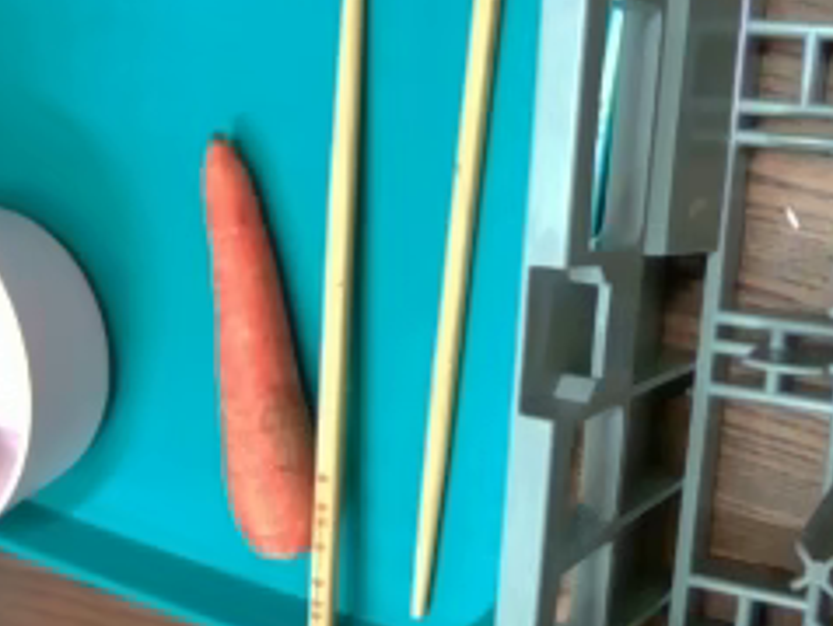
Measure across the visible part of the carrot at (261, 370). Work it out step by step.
True span ≈ 12.0 cm
Edge pixels: (243, 167), (278, 557)
Span in pixels = sqrt((278 - 243)^2 + (557 - 167)^2) = 392 px
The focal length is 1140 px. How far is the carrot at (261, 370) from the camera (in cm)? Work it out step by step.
Depth = focal length * true span / span in pixels = 1140 * 12.0 / 392 = 34.9 cm
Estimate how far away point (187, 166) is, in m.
0.363
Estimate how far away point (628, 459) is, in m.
0.258
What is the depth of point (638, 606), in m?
0.287
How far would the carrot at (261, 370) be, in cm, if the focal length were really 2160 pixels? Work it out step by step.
Depth = focal length * true span / span in pixels = 2160 * 12.0 / 392 = 66.1 cm
